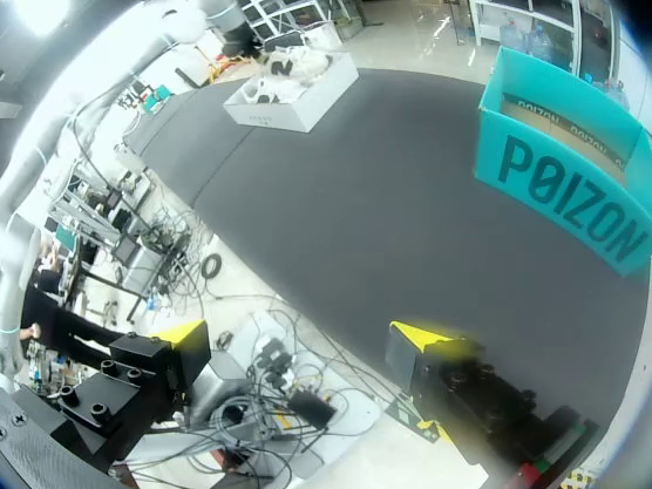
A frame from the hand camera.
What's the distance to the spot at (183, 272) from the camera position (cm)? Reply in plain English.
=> 171.1cm from the camera.
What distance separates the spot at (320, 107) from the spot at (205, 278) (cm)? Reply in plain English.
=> It's about 144.7cm.
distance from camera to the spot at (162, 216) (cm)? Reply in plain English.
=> Looks like 213.4cm.
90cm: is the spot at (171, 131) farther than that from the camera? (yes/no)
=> Yes
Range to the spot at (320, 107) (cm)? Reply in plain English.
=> Depth: 59.8cm.
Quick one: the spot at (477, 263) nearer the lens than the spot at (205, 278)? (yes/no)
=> Yes
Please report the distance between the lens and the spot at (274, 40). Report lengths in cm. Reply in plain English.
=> Roughly 116.1cm.
